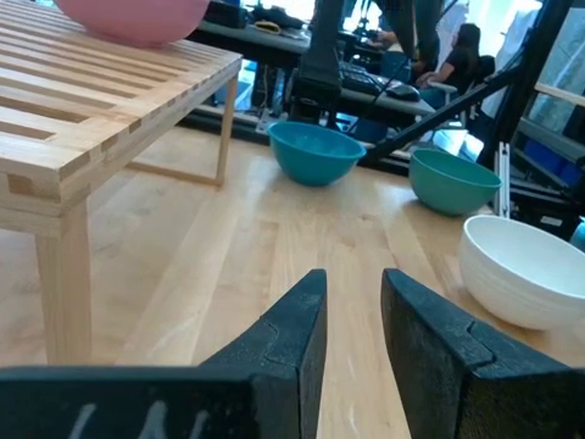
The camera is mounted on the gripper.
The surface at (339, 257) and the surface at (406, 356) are three hundred fifty-seven millimetres apart.
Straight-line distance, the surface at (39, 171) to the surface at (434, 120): seven hundred thirty millimetres.
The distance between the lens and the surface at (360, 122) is one thousand one hundred seven millimetres.
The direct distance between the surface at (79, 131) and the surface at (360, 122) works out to one thousand eighteen millimetres.
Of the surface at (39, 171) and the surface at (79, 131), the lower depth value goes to the surface at (39, 171).
